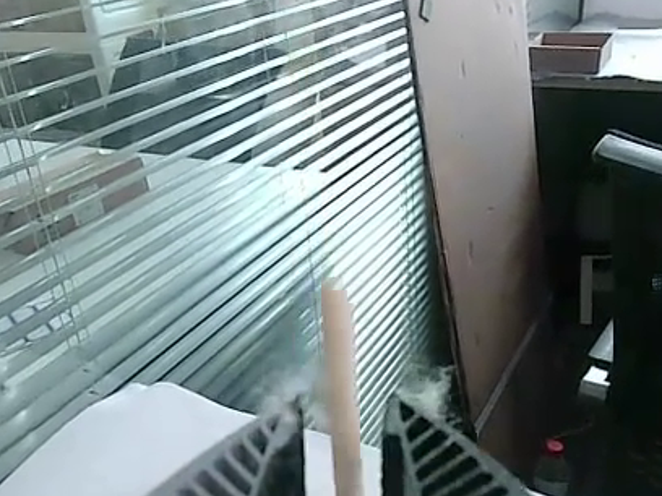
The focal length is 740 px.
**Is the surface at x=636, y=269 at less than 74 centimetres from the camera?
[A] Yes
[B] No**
A

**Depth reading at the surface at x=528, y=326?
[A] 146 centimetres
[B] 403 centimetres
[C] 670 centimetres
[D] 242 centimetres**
A

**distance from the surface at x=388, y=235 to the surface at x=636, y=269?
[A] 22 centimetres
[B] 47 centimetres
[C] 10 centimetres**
B

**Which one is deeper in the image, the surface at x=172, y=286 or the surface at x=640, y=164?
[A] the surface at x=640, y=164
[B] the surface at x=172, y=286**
B

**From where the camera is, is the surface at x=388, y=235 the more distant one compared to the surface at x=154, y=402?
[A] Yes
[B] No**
A

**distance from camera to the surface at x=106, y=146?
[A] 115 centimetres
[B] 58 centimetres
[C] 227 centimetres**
B

